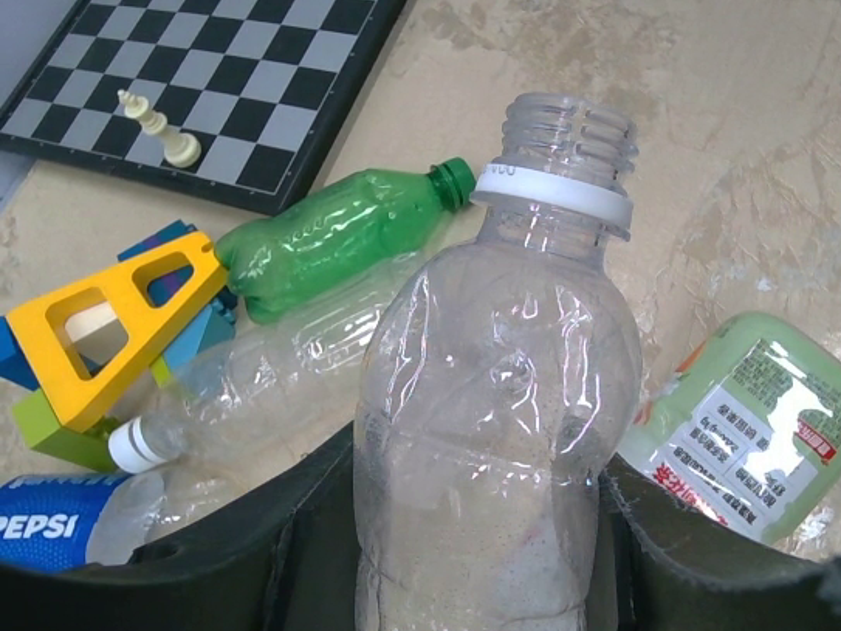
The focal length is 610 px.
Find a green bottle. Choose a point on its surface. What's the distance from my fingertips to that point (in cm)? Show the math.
Where the fingertips would meet: at (472, 433), depth ≈ 14.8 cm
Green bottle: at (374, 216), depth ≈ 35.5 cm
Ahead = object depth − fingertip depth = 35.5 − 14.8 = 20.7 cm
Right of the fingertips ≈ -6.9 cm
Down from the fingertips ≈ -9.3 cm
Total distance = √(ahead² + right² + down²) = √(20.7² + (-6.9)² + (-9.3)²) = 23.7 cm
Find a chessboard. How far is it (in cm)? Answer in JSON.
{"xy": [253, 50], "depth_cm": 46.4}
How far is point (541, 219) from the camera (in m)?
0.107
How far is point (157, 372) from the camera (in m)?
0.357
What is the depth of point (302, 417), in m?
0.348
